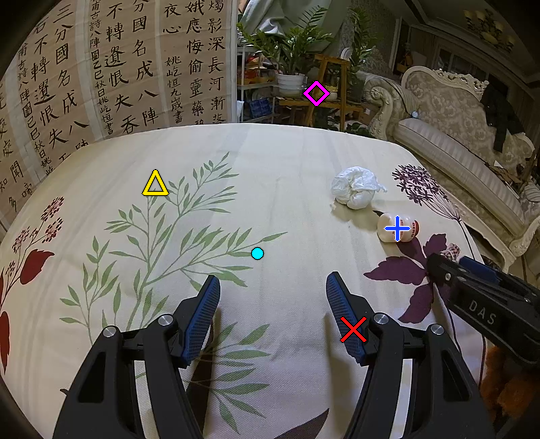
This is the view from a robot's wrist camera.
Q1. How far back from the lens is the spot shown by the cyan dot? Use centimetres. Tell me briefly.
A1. I'd say 15.6 cm.

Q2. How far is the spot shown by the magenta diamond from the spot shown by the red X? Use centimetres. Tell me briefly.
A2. Around 113.3 cm, point to point.

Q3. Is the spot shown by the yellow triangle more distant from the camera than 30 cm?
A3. No

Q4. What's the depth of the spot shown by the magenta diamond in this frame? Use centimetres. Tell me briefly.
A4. Maybe 90.8 cm.

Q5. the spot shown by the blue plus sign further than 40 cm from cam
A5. No

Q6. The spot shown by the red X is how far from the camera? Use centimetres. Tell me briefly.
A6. It's about 7.5 cm away.

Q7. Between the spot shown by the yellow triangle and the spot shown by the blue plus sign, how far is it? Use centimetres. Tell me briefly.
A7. Roughly 25.5 cm.

